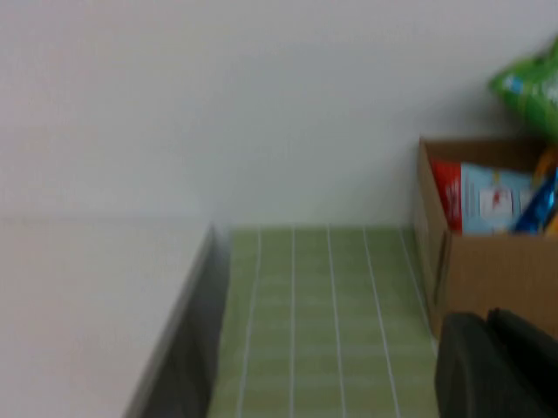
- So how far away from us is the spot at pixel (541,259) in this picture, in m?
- 0.468 m.
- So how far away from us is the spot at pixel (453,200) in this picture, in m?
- 0.549 m.
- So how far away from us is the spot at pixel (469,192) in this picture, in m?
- 0.547 m.
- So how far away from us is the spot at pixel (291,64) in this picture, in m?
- 0.615 m.
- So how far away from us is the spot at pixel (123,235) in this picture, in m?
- 0.742 m.
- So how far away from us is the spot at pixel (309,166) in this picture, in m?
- 0.689 m.
